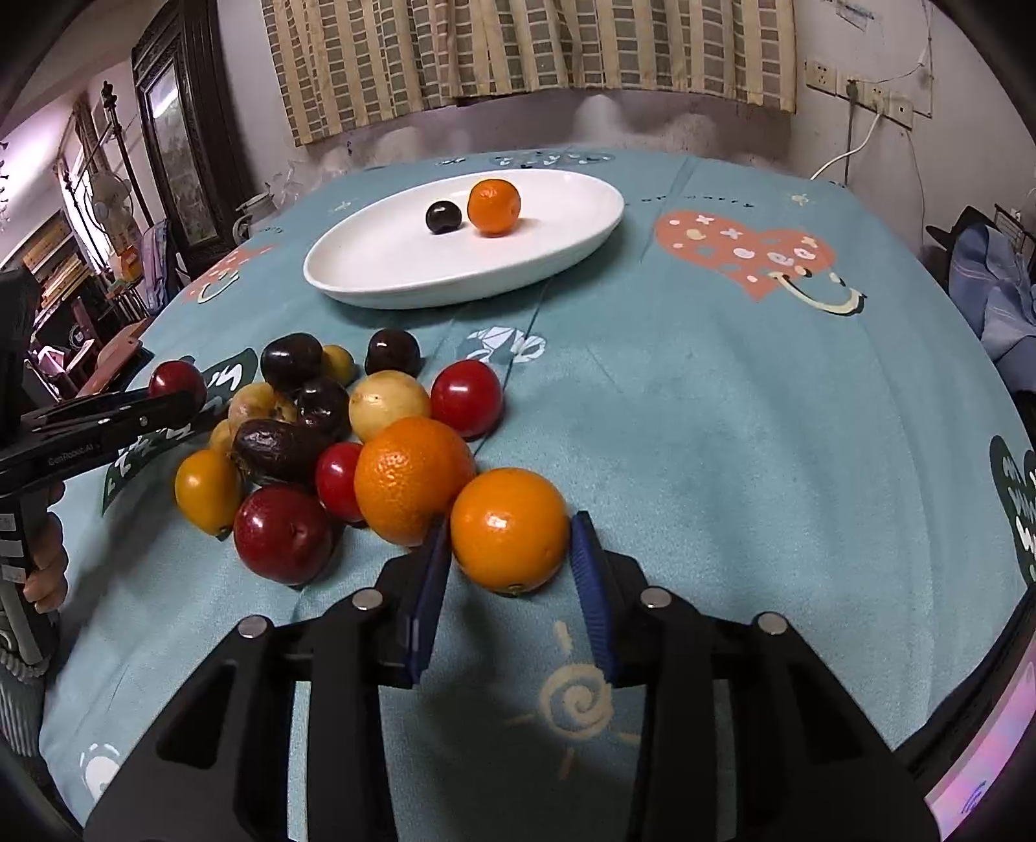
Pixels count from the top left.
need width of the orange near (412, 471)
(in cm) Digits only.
4.1
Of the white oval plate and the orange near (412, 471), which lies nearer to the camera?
orange
